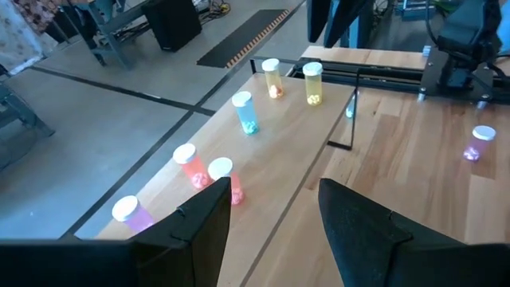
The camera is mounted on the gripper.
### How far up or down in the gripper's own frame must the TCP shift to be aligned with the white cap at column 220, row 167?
5.9 cm down

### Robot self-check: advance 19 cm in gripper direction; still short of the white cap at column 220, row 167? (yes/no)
no

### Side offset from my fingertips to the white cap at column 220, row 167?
4.9 cm to the left

